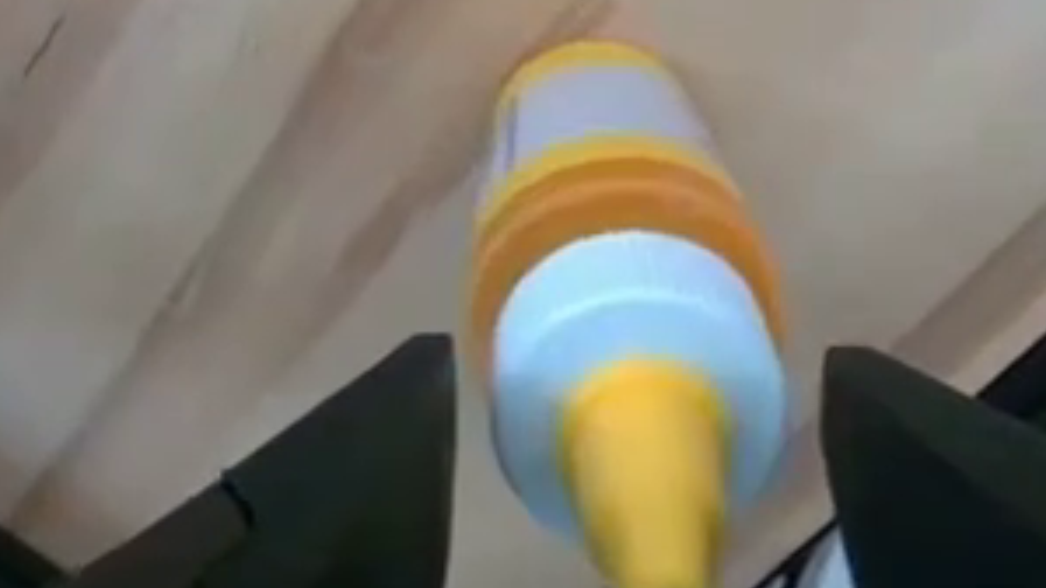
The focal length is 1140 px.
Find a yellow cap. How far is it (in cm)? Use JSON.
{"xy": [641, 421], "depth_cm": 9.3}
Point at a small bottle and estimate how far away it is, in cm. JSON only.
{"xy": [624, 323], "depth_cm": 9.9}
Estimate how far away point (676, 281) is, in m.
0.102
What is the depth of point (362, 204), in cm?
19.5
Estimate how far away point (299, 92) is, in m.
0.188
